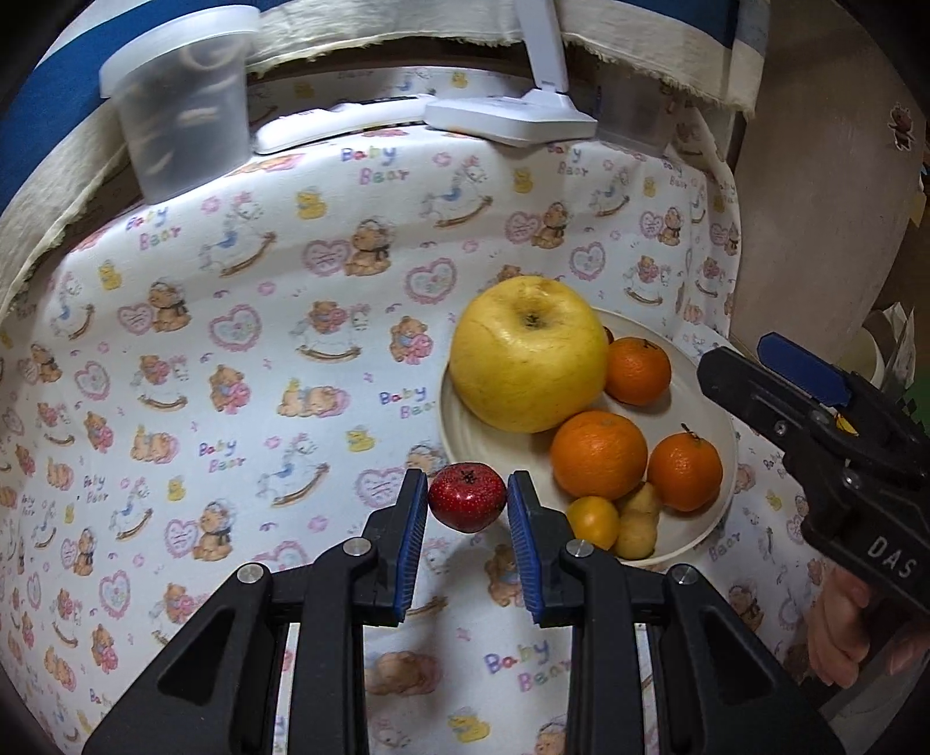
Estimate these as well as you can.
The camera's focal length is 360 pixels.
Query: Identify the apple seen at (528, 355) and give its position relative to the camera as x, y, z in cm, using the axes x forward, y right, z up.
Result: 16.1, 3.0, 1.5
